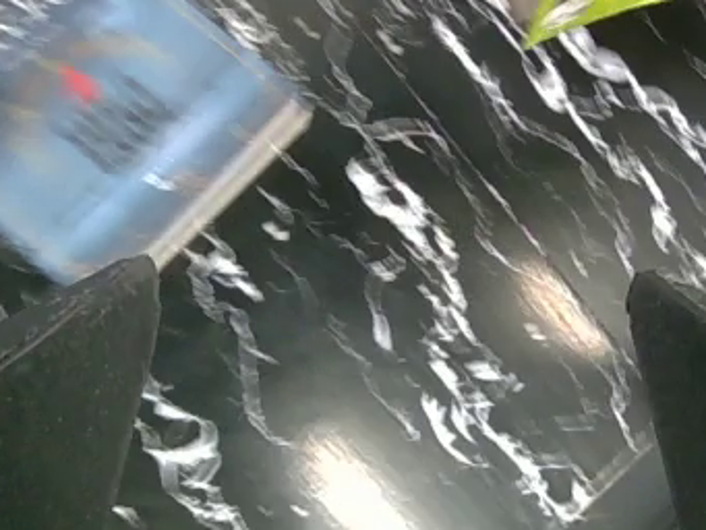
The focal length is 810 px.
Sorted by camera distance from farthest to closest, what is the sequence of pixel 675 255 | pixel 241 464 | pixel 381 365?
1. pixel 675 255
2. pixel 381 365
3. pixel 241 464

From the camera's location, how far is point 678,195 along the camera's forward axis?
464 mm

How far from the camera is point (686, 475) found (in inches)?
4.79

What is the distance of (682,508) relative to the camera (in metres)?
0.124

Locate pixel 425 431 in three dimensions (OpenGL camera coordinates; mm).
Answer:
(35, -79, -394)

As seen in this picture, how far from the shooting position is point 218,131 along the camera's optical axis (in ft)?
1.318

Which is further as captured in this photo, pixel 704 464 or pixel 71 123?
pixel 71 123

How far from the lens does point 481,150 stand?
1.482 ft

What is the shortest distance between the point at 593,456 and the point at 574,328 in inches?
2.56

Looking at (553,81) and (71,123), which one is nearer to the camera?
(71,123)

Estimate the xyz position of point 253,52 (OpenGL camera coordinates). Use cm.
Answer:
(-5.6, 11.9, -44.8)

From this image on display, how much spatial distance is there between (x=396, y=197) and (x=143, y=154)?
13.1cm

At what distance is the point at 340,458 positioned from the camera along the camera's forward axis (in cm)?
38.4

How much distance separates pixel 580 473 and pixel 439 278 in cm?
11.8

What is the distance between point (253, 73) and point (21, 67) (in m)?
0.113

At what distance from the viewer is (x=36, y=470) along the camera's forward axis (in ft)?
0.343

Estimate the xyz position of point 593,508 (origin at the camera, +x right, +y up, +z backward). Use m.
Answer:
(0.117, -0.117, -0.397)

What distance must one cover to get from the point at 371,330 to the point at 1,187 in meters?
0.186

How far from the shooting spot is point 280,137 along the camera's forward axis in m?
0.414

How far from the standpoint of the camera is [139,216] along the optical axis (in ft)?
1.258

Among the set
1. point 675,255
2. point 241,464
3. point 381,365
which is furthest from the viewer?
point 675,255

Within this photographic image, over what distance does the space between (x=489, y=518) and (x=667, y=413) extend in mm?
274
